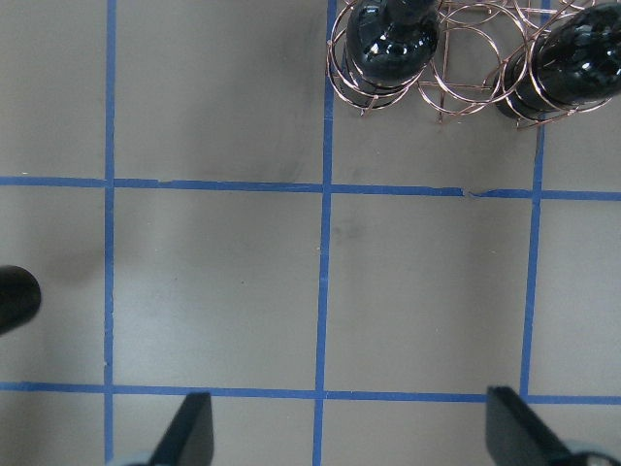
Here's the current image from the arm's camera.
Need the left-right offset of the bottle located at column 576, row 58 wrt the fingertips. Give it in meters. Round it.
0.19 meters to the right

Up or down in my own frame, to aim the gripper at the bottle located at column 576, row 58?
up

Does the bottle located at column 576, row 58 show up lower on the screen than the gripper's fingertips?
no

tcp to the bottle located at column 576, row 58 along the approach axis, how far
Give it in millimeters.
around 196 millimeters

